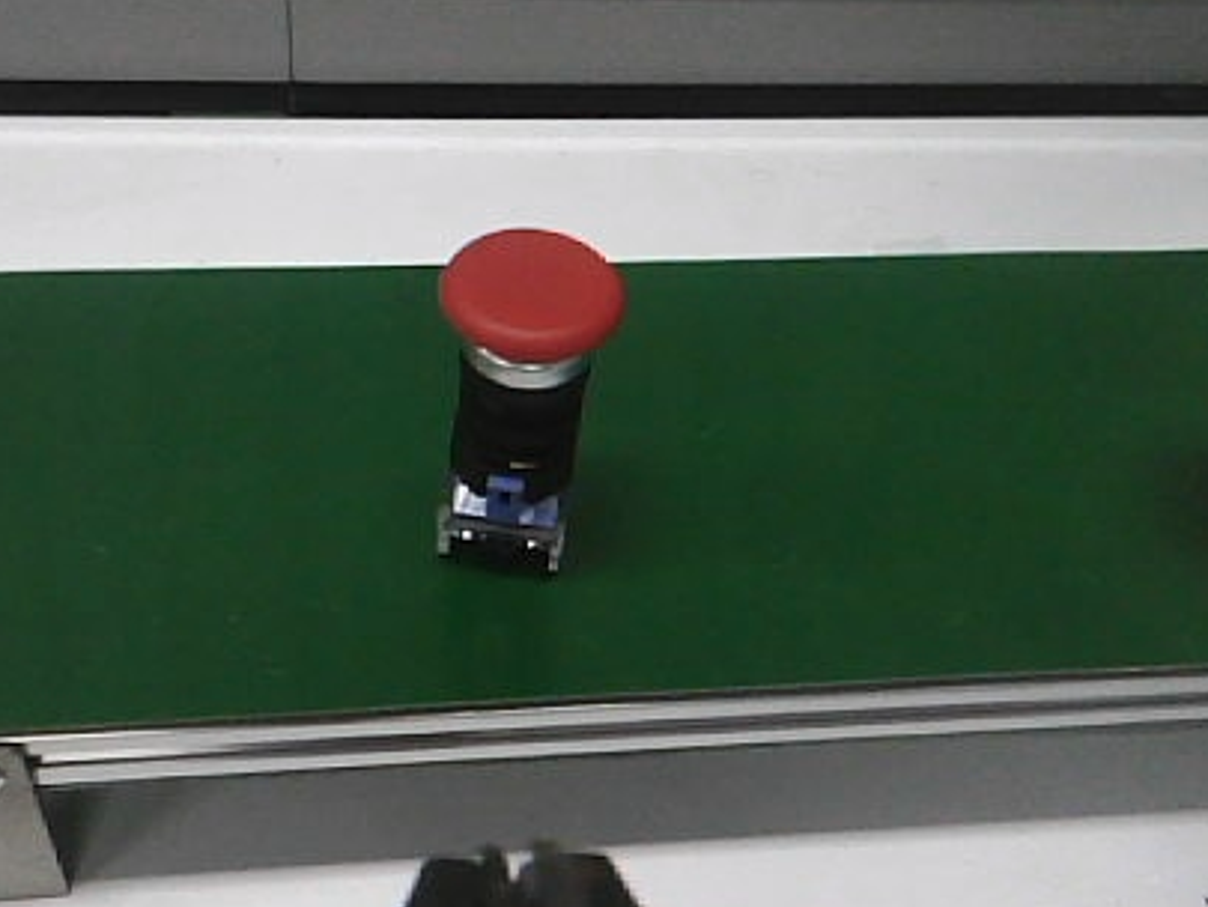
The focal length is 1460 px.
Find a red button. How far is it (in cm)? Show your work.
Location: (532, 296)
Edge pixels: (442, 296), (624, 296)
Apparent span = 624 - 442 = 182 px
Real span ≈ 3.7 cm
Distance from the camera = focal length · real span / apparent span = 1460 · 3.7 / 182 = 29.7 cm
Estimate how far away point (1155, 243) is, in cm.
55.1
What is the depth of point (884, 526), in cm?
36.4
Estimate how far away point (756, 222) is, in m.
0.542
